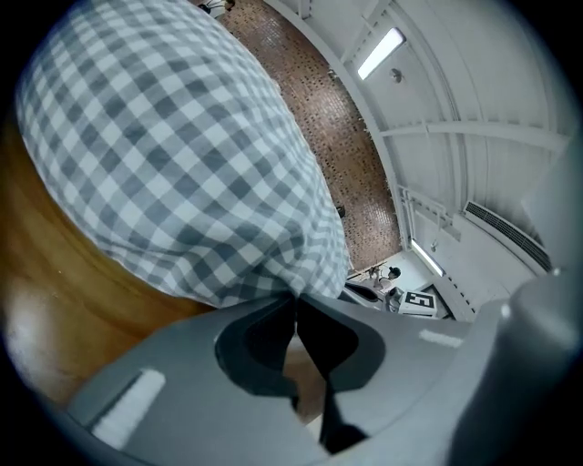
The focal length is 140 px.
**Question:** Tell me the distance from the viewpoint to point 382,135. Answer in meters. Digits only.
**Answer:** 2.42

**Question:** Tell me how far it is between point 337,205 and point 382,135. Answer in meters. Digits only.
**Answer:** 1.95

**Question:** I'm wondering how far point 344,133 is from point 322,147. Answer in meters. Digits only.
**Answer:** 0.59

**Question:** Let me know the depth of point 344,133. Answer in meters. Digits only.
**Answer:** 2.47

**Question:** Point 337,205 vs point 322,147, which is nearer the lens?
**Answer:** point 322,147

**Question:** How far into the scene is point 371,207, counting from the camera in meters? Digits only.
**Answer:** 3.40

